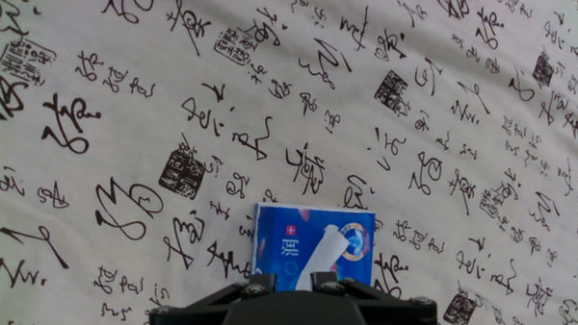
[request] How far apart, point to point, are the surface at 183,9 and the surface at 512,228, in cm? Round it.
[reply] The surface at 183,9 and the surface at 512,228 are 40 cm apart.
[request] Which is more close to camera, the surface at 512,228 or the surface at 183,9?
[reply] In this photo, of the surface at 512,228 and the surface at 183,9, the one closer to the camera is the surface at 183,9.
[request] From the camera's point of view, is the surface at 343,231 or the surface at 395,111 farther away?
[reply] As for the surface at 395,111 and the surface at 343,231, the farther away is the surface at 395,111.
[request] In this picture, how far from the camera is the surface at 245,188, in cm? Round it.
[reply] Along the camera's viewing axis, the surface at 245,188 is 37 cm out.
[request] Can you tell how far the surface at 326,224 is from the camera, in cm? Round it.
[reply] Along the camera's viewing axis, the surface at 326,224 is 34 cm out.
